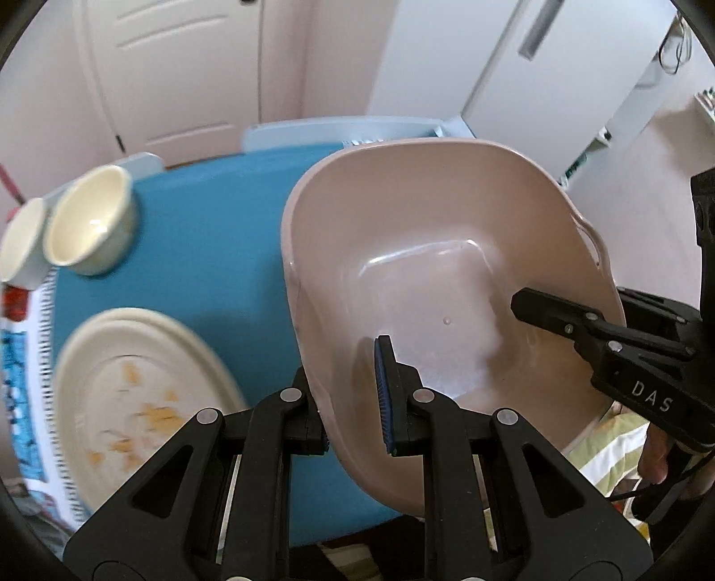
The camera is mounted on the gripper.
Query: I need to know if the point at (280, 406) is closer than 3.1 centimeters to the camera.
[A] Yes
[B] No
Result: B
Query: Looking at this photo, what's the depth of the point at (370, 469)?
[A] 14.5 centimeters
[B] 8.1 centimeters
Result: B
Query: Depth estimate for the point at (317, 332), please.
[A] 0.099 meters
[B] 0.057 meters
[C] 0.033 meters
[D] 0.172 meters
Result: A
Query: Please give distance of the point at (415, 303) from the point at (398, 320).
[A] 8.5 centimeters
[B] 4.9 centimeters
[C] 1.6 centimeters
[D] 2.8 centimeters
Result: C
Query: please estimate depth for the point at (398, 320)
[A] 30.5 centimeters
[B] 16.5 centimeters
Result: B
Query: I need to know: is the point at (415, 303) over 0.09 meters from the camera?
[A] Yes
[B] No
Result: A
